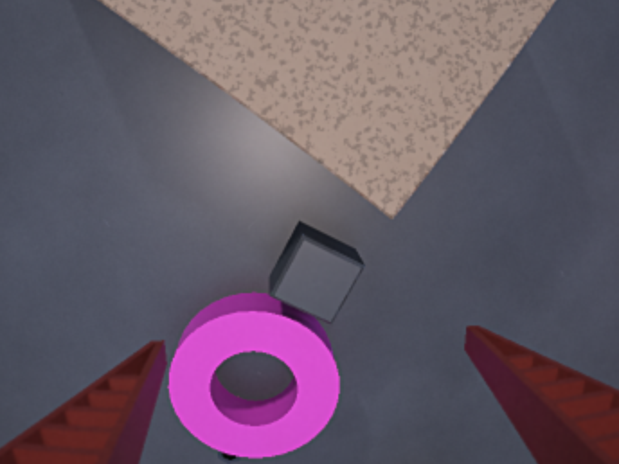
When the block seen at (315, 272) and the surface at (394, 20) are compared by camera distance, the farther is the block seen at (315, 272).
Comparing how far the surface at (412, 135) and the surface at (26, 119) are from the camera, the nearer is the surface at (412, 135).
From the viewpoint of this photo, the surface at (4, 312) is 0.202 meters away.
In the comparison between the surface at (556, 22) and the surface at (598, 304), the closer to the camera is the surface at (556, 22).
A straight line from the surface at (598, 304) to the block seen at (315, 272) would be 0.132 meters long.
